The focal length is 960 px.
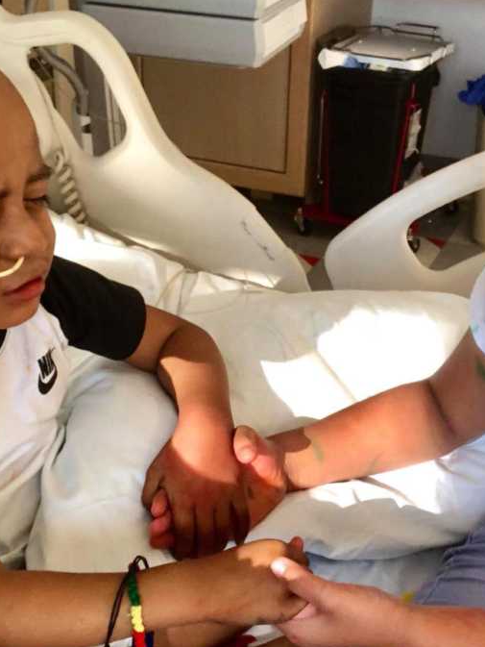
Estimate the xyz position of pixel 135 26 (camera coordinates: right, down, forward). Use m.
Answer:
(-0.20, -0.56, 1.91)

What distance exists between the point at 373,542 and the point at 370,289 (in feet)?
2.14

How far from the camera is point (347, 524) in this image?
1.09 m

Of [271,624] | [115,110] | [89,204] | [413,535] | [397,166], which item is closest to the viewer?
[271,624]

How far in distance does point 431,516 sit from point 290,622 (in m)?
0.31

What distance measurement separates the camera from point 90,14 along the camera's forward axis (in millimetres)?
1928

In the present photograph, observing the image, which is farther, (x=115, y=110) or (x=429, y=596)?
(x=115, y=110)

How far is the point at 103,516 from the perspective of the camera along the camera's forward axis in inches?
40.6

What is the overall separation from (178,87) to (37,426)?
2153 millimetres

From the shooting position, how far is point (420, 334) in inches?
52.1

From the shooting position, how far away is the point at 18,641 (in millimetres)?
870

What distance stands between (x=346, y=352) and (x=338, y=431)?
0.21 m

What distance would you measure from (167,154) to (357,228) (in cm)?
34

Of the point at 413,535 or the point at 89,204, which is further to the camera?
the point at 89,204

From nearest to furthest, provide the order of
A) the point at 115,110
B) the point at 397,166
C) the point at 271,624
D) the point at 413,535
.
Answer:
1. the point at 271,624
2. the point at 413,535
3. the point at 115,110
4. the point at 397,166

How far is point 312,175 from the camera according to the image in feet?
10.2

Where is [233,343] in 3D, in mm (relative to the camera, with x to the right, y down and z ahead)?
(-12, 29, 1344)

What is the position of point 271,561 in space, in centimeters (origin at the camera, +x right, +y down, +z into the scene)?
(3, 22, 89)

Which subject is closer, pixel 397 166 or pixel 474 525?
pixel 474 525

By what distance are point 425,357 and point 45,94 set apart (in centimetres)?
78

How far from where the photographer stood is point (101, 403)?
1.15 metres

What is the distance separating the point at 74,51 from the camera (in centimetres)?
194

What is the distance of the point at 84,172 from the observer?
66.5 inches
